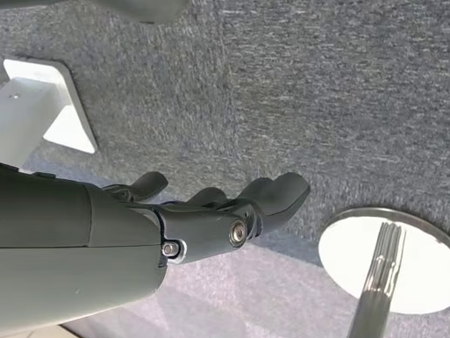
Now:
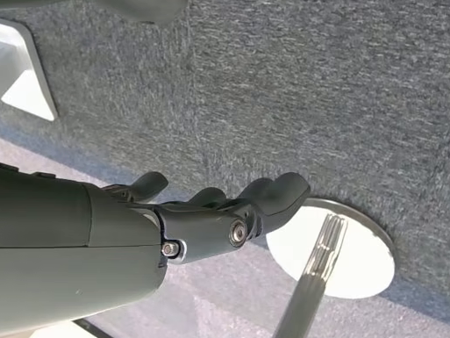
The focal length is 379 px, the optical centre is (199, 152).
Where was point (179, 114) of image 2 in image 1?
[218, 134]
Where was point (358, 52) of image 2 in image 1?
[401, 49]
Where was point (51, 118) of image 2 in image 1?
[91, 150]
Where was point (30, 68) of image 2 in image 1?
[69, 104]
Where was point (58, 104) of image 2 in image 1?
[97, 136]
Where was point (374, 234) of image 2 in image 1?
[438, 241]
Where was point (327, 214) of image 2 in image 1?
[382, 223]
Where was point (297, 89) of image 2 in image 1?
[340, 95]
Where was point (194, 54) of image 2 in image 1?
[230, 72]
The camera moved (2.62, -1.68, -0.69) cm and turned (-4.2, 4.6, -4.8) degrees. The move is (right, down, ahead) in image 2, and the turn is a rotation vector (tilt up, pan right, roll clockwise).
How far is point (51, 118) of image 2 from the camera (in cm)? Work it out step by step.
In image 1: (91, 150)
Lens distortion: small
With the camera's turn undone = (91, 150) rotated by (4.2, -4.6, 4.8) degrees = (59, 111)
Parallax in x = 59 − 51 = 8 px, too small to triangulate
Depth by eye ≈ 111.5 cm
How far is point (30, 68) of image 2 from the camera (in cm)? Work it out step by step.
In image 1: (69, 104)
Lens distortion: small
With the camera's turn undone = (69, 104) rotated by (4.2, -4.6, 4.8) degrees = (38, 61)
Parallax in x = 38 − 30 = 8 px, too small to triangulate
Depth by eye ≈ 100.6 cm
